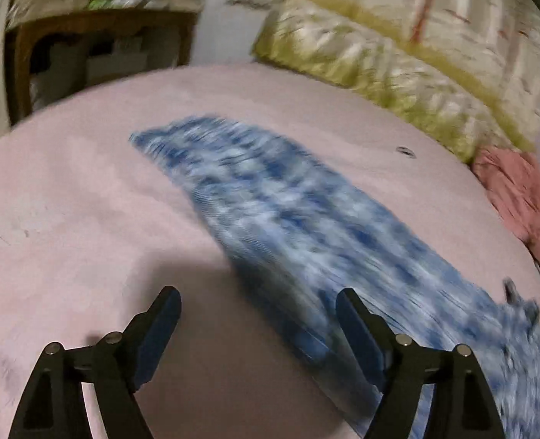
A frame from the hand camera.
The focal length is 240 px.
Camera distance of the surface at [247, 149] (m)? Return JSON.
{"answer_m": 0.208}

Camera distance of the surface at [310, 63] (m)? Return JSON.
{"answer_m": 0.780}

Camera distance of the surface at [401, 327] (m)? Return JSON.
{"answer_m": 0.123}

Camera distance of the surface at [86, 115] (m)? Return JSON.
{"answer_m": 0.195}

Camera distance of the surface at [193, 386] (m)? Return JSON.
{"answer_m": 0.074}

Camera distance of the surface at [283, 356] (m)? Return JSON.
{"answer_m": 0.096}

